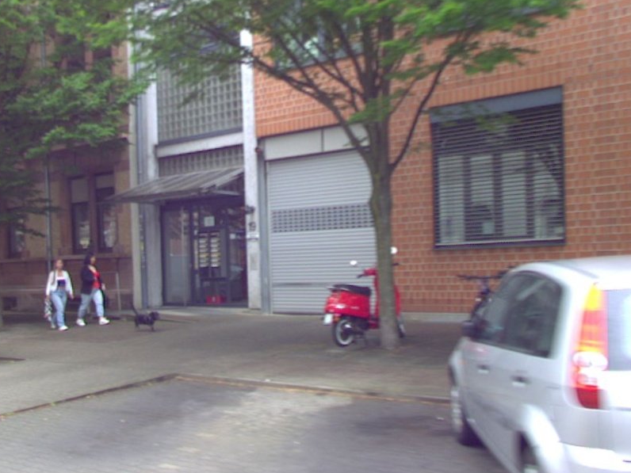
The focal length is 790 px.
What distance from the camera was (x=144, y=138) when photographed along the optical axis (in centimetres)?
1917

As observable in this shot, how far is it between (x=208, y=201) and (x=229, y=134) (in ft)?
5.27

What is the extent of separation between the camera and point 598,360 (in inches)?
143

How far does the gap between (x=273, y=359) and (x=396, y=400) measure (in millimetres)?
3228

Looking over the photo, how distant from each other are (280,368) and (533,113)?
6495 millimetres

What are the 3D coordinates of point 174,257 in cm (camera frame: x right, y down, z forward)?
(-361, 50, 1977)

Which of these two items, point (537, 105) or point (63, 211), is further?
point (63, 211)

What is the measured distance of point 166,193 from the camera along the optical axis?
1691cm

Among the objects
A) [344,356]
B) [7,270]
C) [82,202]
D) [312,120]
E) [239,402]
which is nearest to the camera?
[239,402]

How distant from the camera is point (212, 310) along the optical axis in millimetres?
18249

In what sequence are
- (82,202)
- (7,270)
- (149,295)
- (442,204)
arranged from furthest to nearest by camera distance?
(7,270) > (82,202) > (149,295) > (442,204)

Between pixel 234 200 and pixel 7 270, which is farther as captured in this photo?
pixel 7 270

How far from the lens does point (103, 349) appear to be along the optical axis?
13.4 meters

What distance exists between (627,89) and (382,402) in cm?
715

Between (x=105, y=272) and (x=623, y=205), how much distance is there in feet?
41.0

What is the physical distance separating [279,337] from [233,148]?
18.7 feet

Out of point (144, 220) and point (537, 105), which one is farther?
point (144, 220)

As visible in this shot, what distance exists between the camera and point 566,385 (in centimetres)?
374

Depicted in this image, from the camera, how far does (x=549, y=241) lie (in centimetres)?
1348

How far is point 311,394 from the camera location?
8963mm

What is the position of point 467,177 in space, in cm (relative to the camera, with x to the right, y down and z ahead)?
(308, -119, 1694)

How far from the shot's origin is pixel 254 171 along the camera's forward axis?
17.1 meters

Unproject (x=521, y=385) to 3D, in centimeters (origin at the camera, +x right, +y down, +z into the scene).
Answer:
(113, 81, 451)
